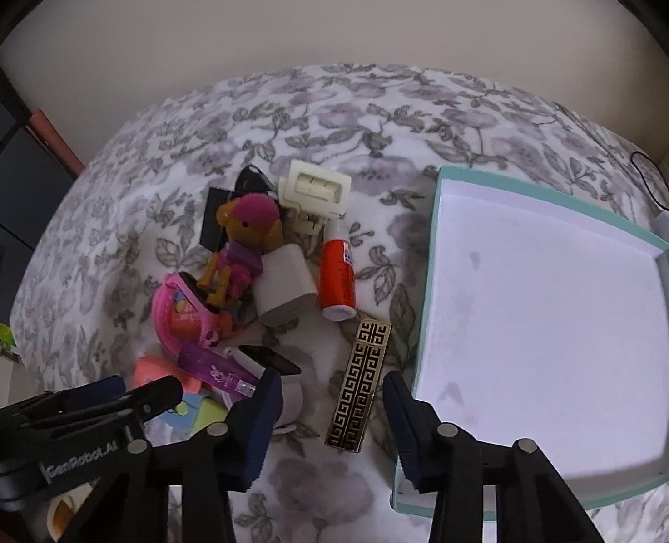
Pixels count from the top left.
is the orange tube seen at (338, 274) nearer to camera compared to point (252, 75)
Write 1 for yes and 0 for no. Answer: 1
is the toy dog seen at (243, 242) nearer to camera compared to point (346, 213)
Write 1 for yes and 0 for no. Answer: 1
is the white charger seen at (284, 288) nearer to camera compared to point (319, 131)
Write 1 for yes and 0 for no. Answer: 1
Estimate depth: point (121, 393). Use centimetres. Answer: 15.0 centimetres.
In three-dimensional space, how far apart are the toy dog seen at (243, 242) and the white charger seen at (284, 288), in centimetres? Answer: 4.1 centimetres.
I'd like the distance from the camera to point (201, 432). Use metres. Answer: 0.068 metres.
